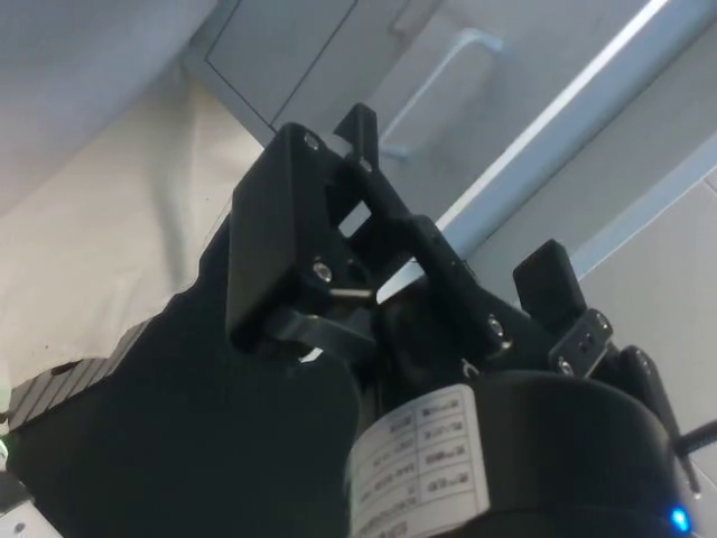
more remote of point (308, 433) and point (613, 118):
point (308, 433)
distance camera to point (250, 456):
46.4 inches
point (81, 447) depth value:
43.0 inches
